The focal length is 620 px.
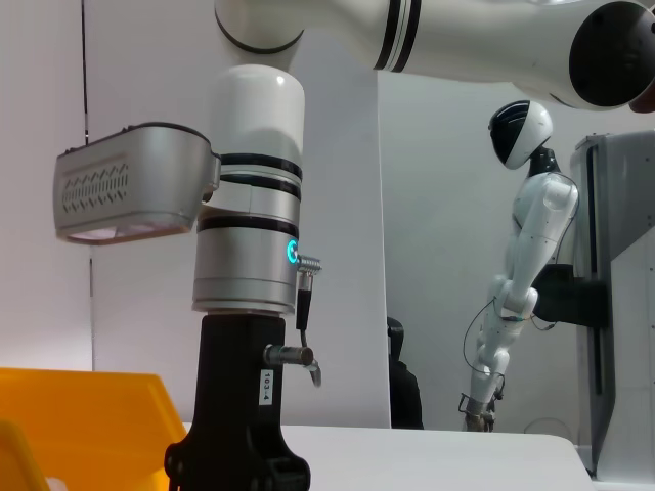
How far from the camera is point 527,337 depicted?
2.50 metres

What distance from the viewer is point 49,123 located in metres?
0.78

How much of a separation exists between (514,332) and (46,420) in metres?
1.59

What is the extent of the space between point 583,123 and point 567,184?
764 mm

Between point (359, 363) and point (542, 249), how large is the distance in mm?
1243

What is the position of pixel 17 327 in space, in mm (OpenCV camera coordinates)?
(-342, 90, 712)

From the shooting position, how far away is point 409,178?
2.62 meters

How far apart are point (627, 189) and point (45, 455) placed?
1.88m

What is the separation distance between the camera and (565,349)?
248.5 centimetres

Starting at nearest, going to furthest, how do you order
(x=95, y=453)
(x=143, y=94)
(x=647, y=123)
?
1. (x=95, y=453)
2. (x=143, y=94)
3. (x=647, y=123)

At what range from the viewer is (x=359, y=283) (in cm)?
80.0

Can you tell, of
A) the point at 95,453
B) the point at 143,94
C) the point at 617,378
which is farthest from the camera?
the point at 617,378

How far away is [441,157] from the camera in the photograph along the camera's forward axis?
259.7cm

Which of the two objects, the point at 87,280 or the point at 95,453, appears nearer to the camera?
the point at 95,453

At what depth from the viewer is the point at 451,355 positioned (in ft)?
8.47

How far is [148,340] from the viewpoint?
2.765 feet

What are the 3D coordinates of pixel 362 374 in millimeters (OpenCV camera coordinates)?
(54, 162, 798)

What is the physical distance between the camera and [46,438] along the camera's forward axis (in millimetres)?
523

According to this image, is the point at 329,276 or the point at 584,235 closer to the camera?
the point at 329,276

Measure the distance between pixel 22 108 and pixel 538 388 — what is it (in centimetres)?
225.9

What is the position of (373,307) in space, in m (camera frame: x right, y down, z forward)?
(0.067, 0.076, 0.798)

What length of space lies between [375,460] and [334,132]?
407 millimetres

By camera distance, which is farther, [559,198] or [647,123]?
[647,123]
